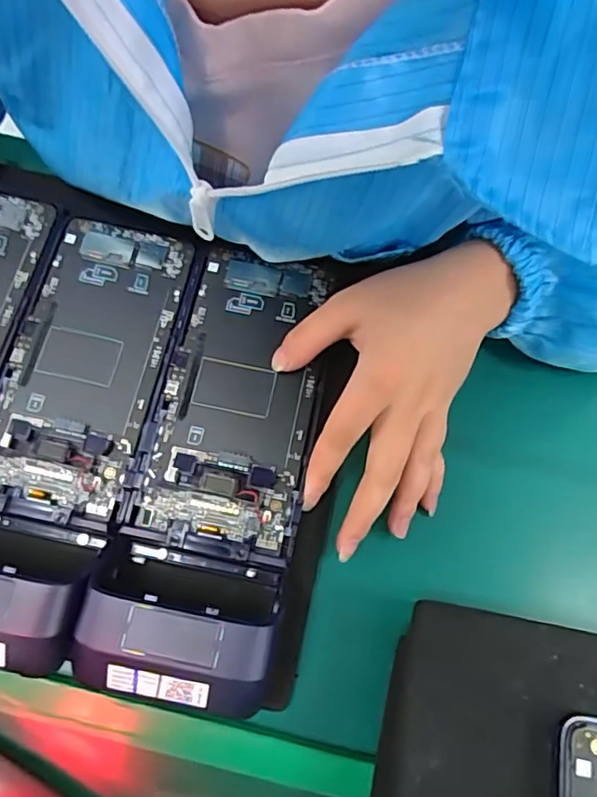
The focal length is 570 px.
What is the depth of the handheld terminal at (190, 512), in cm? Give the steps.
Edge pixels: (268, 262), (169, 705)
Actual size ≈ 22.2 cm
Apparent size = √((268 − 169)² + (705 − 262)²) = 454 px
Distance from the camera = focal length × actual size / apparent size = 570 × 22.2 / 454 = 27.9 cm
